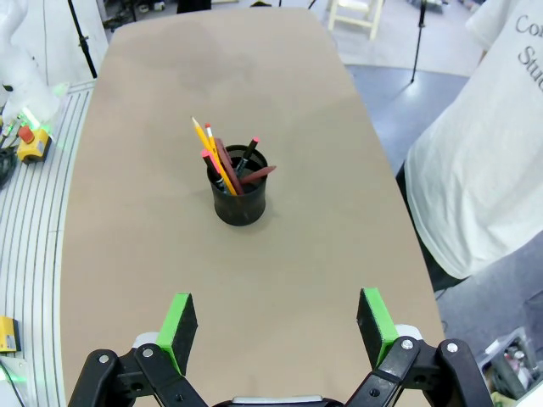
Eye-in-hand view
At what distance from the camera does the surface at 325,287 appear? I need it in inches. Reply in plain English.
Depth: 17.4 inches.
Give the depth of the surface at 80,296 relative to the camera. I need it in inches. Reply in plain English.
The camera is 16.0 inches from the surface at 80,296.
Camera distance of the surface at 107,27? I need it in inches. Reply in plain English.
Somewhere near 87.1 inches.
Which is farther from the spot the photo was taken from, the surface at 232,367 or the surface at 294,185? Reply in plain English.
The surface at 294,185 sits farther back.
